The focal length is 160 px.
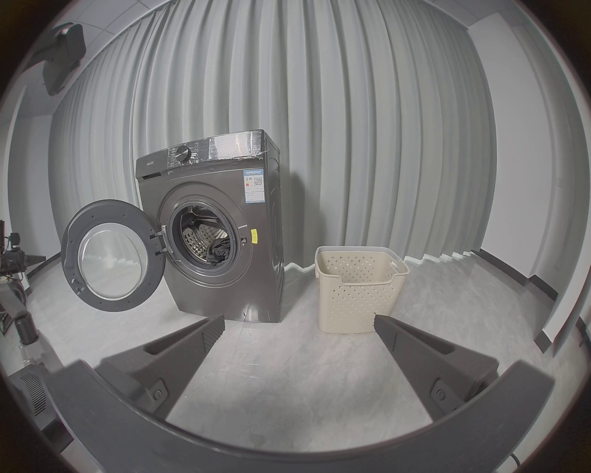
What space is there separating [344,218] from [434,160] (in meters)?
0.870

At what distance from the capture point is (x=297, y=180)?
1.022 m

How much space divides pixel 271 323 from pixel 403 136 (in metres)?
1.464

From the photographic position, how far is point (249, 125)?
866mm

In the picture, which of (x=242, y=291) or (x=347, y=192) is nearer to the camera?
(x=242, y=291)

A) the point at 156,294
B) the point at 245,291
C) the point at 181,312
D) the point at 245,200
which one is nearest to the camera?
the point at 245,200

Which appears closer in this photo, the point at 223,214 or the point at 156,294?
the point at 223,214

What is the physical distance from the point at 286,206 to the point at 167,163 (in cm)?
74.5

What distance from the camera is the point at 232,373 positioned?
49.1 centimetres

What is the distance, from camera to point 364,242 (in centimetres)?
118.1

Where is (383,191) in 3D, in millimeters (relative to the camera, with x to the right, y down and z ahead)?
(634, -320, 1039)

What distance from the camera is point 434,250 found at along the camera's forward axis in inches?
47.77

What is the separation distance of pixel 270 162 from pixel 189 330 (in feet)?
1.904

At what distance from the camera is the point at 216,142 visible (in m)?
0.453

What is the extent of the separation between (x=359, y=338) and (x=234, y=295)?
61.4 cm

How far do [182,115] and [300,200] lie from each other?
1082 mm

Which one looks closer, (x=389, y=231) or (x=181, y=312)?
(x=181, y=312)

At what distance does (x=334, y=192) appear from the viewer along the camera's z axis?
105.8cm

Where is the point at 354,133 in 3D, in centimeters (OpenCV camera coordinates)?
(39.3, -68.0, 90.8)

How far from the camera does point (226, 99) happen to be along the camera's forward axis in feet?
2.689

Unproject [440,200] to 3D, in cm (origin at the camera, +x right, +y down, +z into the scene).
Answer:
(120.7, -30.0, 101.8)

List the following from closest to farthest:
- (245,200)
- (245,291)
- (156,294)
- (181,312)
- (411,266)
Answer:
(245,200) → (245,291) → (181,312) → (156,294) → (411,266)

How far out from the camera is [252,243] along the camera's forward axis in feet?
1.900
